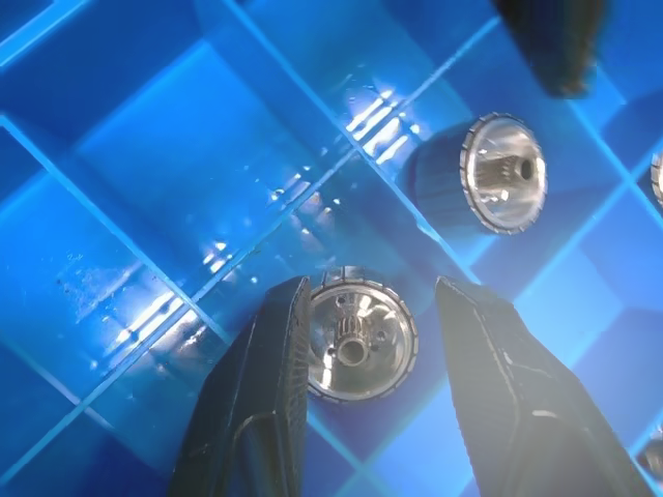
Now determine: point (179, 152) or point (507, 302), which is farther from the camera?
point (179, 152)
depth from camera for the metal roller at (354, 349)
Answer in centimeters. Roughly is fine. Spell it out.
ten centimetres
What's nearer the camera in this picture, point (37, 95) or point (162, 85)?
point (37, 95)
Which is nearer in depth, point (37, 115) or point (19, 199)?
point (37, 115)
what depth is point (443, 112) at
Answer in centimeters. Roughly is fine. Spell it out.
fourteen centimetres
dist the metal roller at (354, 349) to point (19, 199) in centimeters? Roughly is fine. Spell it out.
ten centimetres
